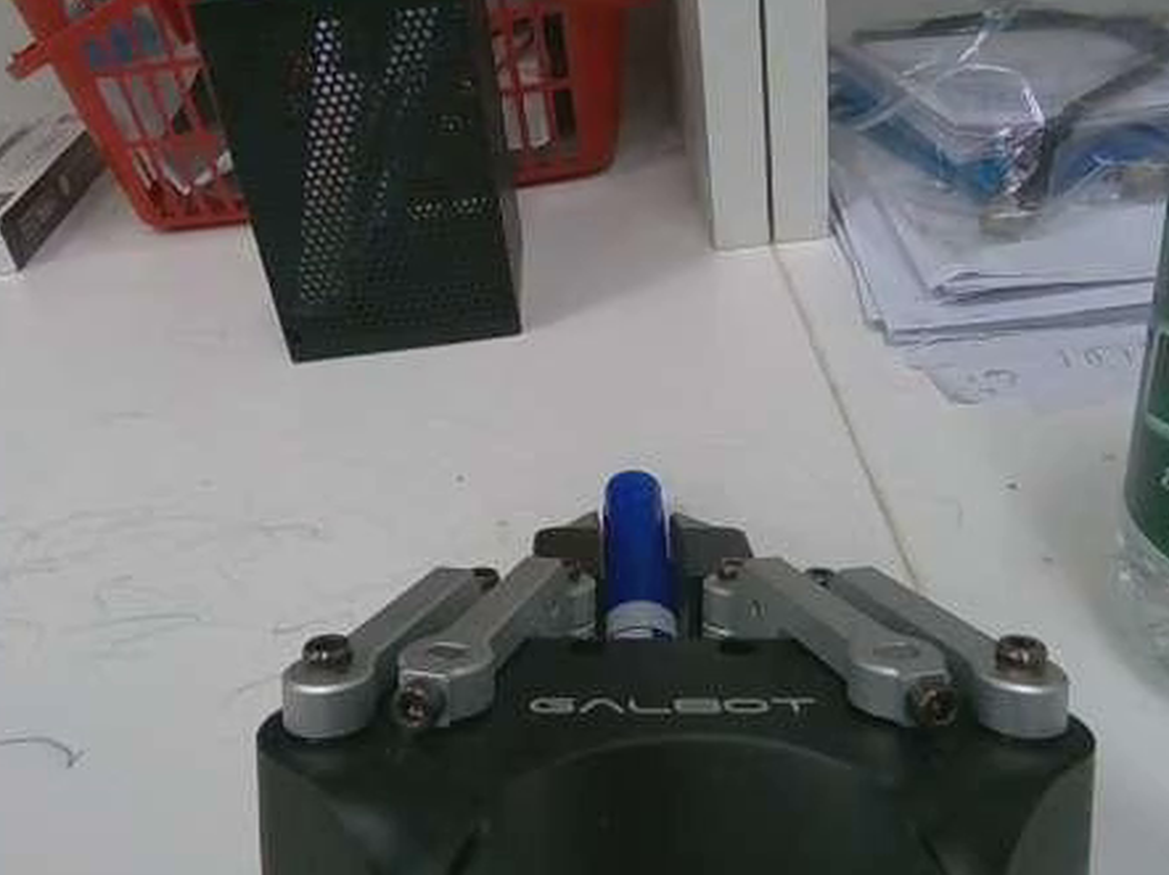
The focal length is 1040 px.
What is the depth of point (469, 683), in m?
0.118
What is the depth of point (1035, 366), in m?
0.270
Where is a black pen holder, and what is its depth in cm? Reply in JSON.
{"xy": [353, 91], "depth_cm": 27.8}
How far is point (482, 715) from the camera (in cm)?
12.1
